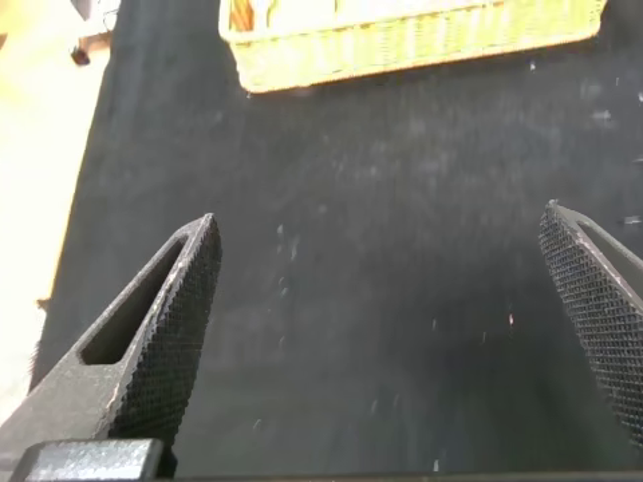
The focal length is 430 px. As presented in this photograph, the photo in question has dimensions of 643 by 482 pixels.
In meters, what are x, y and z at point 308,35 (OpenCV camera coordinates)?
(-0.012, -0.202, 0.424)

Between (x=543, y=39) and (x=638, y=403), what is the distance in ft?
1.523

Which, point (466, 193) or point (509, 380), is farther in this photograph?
point (466, 193)

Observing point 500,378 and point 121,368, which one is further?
point 500,378

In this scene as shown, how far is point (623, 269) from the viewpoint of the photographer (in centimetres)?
9.2

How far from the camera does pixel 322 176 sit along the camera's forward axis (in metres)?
0.410

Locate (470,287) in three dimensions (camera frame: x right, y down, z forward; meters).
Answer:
(0.116, 0.036, 0.329)

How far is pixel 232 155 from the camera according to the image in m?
0.441

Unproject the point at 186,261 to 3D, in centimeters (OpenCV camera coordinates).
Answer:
(-3.1, 0.5, 10.1)

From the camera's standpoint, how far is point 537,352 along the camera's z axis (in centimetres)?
29.7

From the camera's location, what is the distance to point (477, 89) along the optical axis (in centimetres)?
43.1

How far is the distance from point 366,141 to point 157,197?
0.210m

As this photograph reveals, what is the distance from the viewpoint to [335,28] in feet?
1.365

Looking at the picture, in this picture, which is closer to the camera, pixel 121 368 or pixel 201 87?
pixel 121 368

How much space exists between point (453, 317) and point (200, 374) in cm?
19.7

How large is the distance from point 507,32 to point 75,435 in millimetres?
491

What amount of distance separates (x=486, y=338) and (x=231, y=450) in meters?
0.199

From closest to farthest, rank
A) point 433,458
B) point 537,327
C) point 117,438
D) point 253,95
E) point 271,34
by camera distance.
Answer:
point 117,438
point 433,458
point 537,327
point 271,34
point 253,95

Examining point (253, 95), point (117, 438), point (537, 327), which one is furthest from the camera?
point (253, 95)

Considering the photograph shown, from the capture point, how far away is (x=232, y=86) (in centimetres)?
49.6

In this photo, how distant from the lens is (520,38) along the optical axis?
1.431 ft

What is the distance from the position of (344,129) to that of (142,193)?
210mm

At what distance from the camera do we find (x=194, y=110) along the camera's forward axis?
0.486 meters
